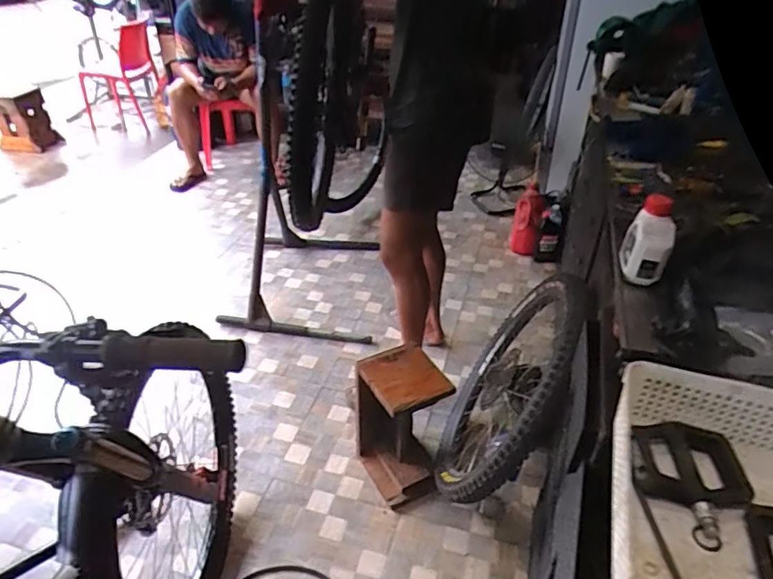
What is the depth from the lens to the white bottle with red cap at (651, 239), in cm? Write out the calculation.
Edges: (668, 196), (631, 284)
Actual size parallel to the image plane ≈ 17.0 cm
Size in the image = sqrt((668 - 631)^2 + (284 - 196)^2) = 95 px
Focal length ≈ 540 px
Depth = focal length * actual size / size in the image = 540 * 17.0 / 95 = 96.6 cm
